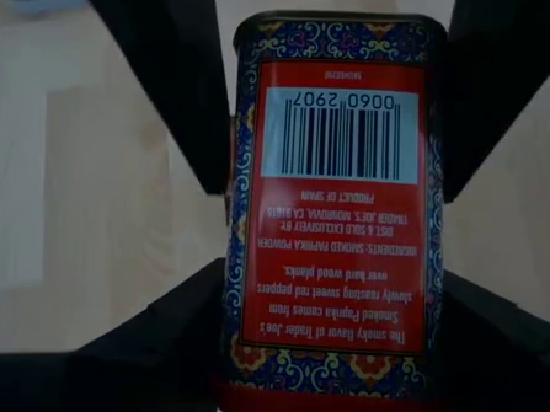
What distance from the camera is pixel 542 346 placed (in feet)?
0.196

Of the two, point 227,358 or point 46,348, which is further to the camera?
point 46,348

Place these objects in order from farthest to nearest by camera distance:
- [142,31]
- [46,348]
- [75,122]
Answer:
1. [75,122]
2. [46,348]
3. [142,31]

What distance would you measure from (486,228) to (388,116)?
19.8cm

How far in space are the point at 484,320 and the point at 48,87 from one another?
0.315 m

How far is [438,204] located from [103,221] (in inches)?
9.13

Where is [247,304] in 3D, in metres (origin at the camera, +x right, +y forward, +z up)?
(-0.005, 0.074, -0.018)

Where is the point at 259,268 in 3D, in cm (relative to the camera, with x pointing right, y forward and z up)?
(-0.3, 7.5, -1.2)

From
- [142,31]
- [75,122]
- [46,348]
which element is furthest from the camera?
[75,122]

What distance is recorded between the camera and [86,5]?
30.4cm

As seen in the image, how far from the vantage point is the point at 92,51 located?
29.4 centimetres

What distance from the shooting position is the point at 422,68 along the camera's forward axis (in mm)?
79

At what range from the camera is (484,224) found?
0.242m

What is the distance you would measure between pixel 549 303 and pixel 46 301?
303 mm

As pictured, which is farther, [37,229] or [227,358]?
[37,229]

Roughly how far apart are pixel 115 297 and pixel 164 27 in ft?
0.700

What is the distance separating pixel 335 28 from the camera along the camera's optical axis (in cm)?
8.0

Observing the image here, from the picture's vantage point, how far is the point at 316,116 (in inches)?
3.08

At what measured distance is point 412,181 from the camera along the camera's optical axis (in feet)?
0.249

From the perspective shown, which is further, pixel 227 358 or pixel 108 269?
pixel 108 269

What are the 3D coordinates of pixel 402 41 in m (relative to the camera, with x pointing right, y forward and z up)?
(0.026, 0.079, 0.033)

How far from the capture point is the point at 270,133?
0.078 metres

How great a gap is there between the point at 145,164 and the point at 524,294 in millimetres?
248
